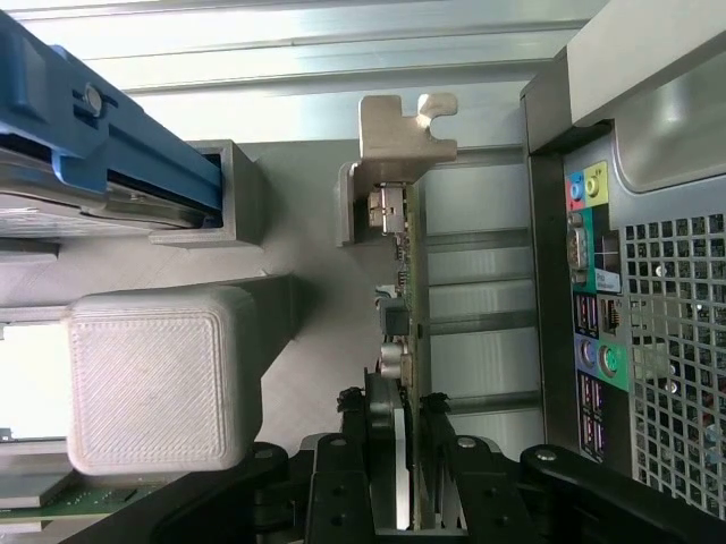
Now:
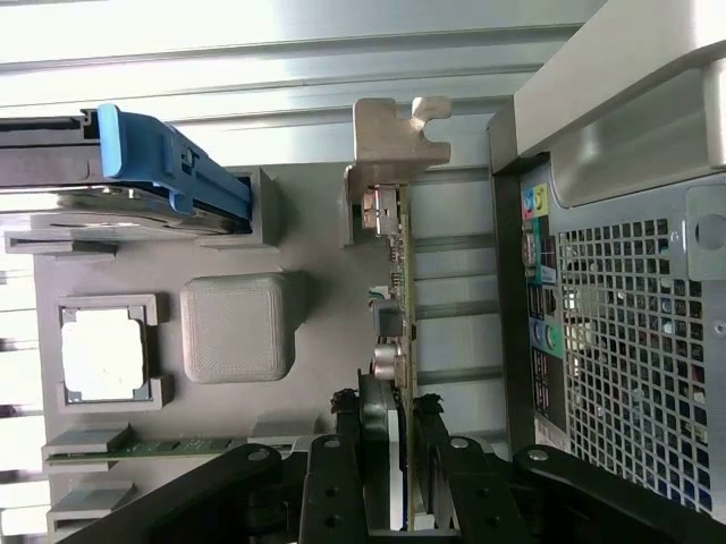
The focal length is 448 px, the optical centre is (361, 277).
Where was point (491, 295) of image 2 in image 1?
[526, 305]
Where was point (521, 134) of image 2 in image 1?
[576, 96]
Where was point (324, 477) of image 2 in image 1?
on the gripper
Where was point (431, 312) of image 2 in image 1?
[449, 325]
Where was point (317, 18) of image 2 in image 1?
out of view
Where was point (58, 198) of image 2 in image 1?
out of view
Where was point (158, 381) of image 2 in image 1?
hidden
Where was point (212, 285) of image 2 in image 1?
[114, 308]
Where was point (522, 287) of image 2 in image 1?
[566, 296]
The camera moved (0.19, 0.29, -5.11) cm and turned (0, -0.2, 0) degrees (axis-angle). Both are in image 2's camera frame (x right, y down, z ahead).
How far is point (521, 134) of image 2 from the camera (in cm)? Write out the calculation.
Match in image 1: (576, 96)
Lens distortion: small
Without the rotation = (576, 96) rotated by (0, 0.2, 0) degrees = (578, 96)
Parallax in x = 578 - 521 = 57 px
Pixels from centre = 578 - 361 = 217 px
Depth = (focal length * move right - pixels from centre * move ahead) / parallax = (448 * 0.19 - 217 * (-5.11)) / 57 = (85.12 - (-1108.87)) / 57 = 1193.99 / 57 = 20.9 cm
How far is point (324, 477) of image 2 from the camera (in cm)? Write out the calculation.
Match in image 1: it moves with the camera, so can't triangulate
Depth by eye: about 9.0 cm
